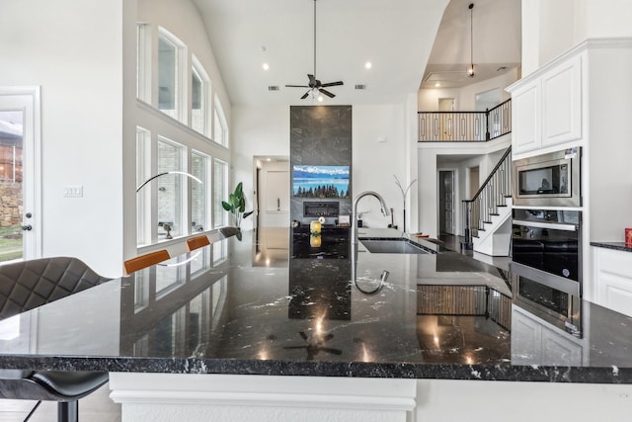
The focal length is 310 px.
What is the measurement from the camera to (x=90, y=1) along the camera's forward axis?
3.04m

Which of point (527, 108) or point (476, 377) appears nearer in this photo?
point (476, 377)

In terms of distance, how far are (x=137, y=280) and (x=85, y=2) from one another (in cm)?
338

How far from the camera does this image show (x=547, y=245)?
271 cm

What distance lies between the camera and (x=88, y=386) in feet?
3.81

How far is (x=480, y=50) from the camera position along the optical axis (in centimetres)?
753

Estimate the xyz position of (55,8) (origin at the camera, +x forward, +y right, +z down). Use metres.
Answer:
(3.04, -2.54, -1.98)

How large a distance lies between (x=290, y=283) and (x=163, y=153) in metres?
4.37

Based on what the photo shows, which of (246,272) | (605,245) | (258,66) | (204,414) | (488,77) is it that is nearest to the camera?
(204,414)

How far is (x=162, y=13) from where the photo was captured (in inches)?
173

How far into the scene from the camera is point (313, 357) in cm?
52

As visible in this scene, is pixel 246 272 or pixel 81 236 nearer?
pixel 246 272

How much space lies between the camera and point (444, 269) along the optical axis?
1321 mm

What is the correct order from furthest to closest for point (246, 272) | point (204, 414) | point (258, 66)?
1. point (258, 66)
2. point (246, 272)
3. point (204, 414)

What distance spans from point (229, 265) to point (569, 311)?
1178 mm

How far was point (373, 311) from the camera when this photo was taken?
0.76 meters

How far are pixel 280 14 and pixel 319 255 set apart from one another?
5.86 metres

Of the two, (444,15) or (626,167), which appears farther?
(444,15)

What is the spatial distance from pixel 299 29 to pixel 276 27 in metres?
0.45

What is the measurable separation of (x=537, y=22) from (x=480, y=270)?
9.79 feet

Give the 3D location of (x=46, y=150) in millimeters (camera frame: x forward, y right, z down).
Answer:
(3049, -2633, -589)

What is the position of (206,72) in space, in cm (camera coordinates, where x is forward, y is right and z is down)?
(621, -217, -275)

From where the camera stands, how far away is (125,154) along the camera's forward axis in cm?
311
